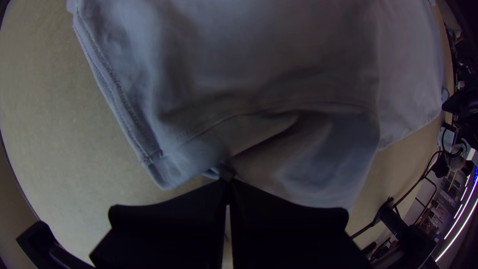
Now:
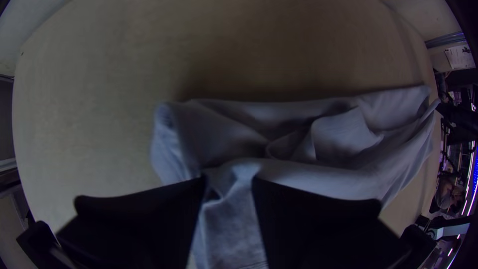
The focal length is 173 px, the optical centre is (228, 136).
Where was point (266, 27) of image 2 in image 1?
out of view
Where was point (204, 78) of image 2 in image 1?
out of view
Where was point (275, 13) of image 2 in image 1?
out of view
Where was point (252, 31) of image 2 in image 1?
out of view
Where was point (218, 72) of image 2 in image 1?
out of view
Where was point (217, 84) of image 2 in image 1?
out of view
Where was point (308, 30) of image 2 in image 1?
out of view
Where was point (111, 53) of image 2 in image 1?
out of view
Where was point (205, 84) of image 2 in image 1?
out of view
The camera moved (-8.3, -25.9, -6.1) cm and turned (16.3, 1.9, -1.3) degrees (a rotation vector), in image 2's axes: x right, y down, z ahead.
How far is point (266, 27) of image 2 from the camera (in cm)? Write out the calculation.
Match in image 1: out of view, so can't triangulate
Estimated depth ≈ 14.5 cm
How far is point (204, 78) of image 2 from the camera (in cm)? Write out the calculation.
Match in image 1: out of view, so can't triangulate
Estimated depth ≈ 14.0 cm
